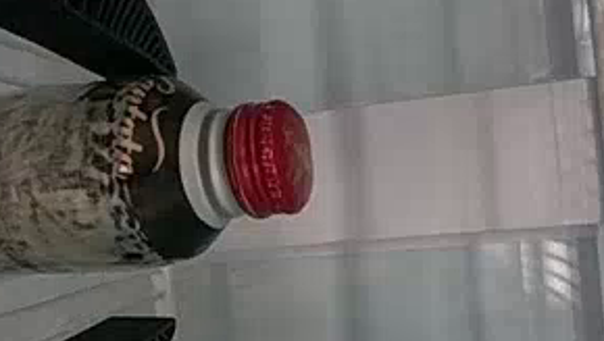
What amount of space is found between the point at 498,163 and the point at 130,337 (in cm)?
20.8

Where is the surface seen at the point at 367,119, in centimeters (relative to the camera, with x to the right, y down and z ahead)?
(4.1, -3.1, 27.6)

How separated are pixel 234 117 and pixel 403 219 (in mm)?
159

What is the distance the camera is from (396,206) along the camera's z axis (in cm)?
27.0

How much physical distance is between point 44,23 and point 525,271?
267 millimetres

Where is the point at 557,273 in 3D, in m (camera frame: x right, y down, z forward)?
(0.155, 0.063, 0.259)

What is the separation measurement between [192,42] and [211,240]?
20.6 cm

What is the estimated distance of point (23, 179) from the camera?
139 mm

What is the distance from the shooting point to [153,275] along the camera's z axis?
0.980ft

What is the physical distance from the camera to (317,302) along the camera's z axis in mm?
301

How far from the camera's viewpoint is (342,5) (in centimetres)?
29.8

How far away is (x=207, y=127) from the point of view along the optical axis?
141 millimetres

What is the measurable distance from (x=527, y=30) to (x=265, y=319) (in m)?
0.25

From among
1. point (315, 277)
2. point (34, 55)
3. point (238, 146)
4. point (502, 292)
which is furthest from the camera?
point (315, 277)

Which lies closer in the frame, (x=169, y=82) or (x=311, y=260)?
(x=169, y=82)

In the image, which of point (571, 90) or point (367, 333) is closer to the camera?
point (571, 90)

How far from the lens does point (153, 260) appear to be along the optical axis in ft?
0.48

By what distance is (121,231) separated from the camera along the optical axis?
13.7 centimetres

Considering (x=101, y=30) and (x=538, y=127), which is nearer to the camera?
(x=101, y=30)

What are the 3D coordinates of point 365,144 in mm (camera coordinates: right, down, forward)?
(39, -16, 276)

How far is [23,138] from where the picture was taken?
14.2cm

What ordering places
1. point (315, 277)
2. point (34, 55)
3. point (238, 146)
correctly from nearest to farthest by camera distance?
point (238, 146) < point (34, 55) < point (315, 277)

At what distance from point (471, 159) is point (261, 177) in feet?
0.54
